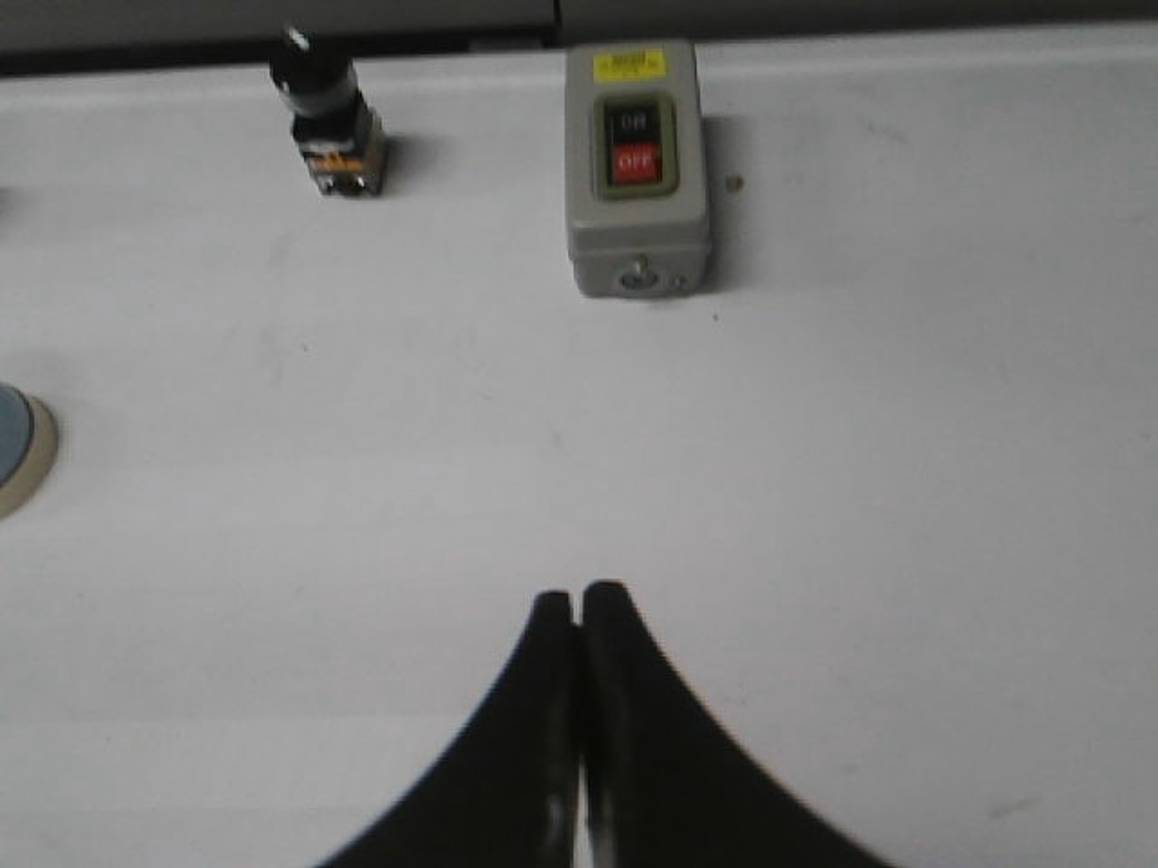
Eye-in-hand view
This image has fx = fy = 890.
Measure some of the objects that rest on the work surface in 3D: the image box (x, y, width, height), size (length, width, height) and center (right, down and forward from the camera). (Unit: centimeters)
- gray switch box: [565, 40, 146, 258], [10.2, 5.7, 5.4], [2.4, -11.5, 39.5] cm
- small black bottle: [270, 27, 117, 170], [3.4, 2.7, 7.3], [-11.1, -13.9, 40.7] cm

